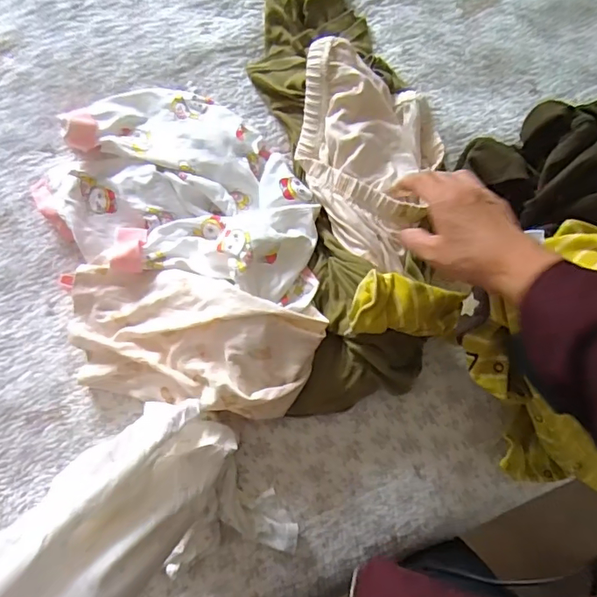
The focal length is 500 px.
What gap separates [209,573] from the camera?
0.577 m

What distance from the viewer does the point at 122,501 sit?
0.381 metres

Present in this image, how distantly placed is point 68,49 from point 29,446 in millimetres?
470

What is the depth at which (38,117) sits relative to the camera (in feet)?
1.956

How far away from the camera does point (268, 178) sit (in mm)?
547

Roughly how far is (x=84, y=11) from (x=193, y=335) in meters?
0.417

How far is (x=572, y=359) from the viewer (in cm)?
32.5

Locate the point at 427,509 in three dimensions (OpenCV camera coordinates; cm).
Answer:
(15.1, 24.5, 58.2)

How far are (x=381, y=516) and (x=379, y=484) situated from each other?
0.119ft

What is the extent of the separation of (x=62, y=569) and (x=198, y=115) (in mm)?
455

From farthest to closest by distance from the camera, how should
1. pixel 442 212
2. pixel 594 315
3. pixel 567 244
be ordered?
pixel 567 244
pixel 442 212
pixel 594 315

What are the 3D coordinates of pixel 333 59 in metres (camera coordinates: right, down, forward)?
(0.038, -0.262, 0.546)

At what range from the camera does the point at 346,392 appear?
1.747ft

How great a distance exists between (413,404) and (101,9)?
1.962 feet

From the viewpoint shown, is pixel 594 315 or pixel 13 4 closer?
pixel 594 315

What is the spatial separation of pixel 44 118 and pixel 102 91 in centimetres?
7.6

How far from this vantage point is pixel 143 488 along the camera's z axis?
40.6 cm

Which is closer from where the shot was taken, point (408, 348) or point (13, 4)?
point (408, 348)

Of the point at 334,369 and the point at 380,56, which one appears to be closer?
the point at 334,369

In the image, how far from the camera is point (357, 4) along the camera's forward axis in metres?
0.602

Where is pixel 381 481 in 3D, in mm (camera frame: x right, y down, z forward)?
(96, 212, 578)

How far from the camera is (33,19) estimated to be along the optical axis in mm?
598

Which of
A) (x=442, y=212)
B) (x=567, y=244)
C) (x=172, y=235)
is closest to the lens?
(x=442, y=212)
